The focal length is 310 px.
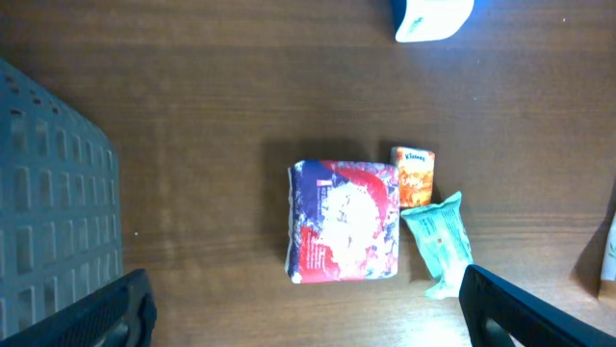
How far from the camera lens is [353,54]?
16.60 inches

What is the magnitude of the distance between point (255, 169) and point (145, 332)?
303mm

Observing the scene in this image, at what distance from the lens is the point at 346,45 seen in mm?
421

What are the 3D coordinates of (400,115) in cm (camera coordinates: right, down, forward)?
(12.4, -8.0, 42.4)

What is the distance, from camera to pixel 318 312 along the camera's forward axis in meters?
0.389

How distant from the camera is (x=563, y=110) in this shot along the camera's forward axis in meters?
0.459

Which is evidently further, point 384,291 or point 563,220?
point 563,220

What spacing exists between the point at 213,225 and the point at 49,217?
174 millimetres

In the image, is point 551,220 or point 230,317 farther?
point 551,220

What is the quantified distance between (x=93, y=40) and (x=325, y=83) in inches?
11.44

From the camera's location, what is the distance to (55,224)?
0.755 ft

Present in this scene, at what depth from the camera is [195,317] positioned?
36.9 cm

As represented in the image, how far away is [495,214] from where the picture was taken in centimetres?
43.2

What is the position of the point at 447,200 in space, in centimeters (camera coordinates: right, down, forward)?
(17.5, 3.3, 39.7)

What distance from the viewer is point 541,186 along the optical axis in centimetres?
44.5

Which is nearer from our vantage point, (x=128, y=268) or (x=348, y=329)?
(x=128, y=268)

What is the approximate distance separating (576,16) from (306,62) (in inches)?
16.82

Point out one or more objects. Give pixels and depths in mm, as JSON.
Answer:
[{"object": "grey basket", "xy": [48, 193], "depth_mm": 227}]
